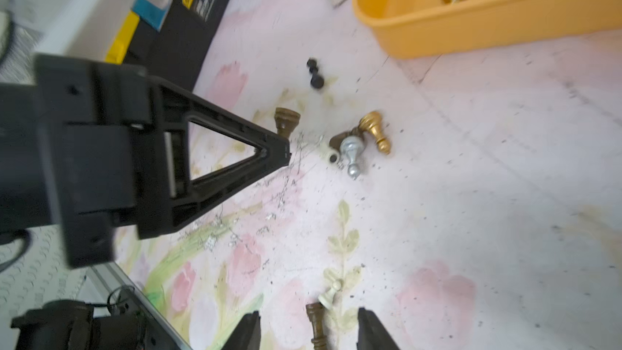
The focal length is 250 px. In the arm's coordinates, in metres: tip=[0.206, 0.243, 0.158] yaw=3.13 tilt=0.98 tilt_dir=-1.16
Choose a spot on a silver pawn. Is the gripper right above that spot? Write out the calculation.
Silver pawn: pixel (353, 145)
Spot straight below the gripper: (397, 309)
Gap right in the picture ≈ -0.018 m
Gap up in the picture ≈ 0.143 m
Picture right, in the arm's axes = (cos(yaw), sin(yaw)) = (cos(3.13), sin(3.13)) = (-1.000, 0.012)
Picture up, in the arm's axes = (-sin(yaw), cos(yaw)) = (-0.012, -1.000)
Move = gap right × picture right + gap up × picture up = -0.018 × (-1.000, 0.012) + 0.143 × (-0.012, -1.000) = (0.016, -0.143) m
Target = tip + move = (0.206, 0.243) + (0.016, -0.143) = (0.222, 0.100) m
Length of the move = √(0.016² + (-0.143)²) = 0.144 m
Lined up (within 0.02 m)? 0.144 ≥ 0.02, so no
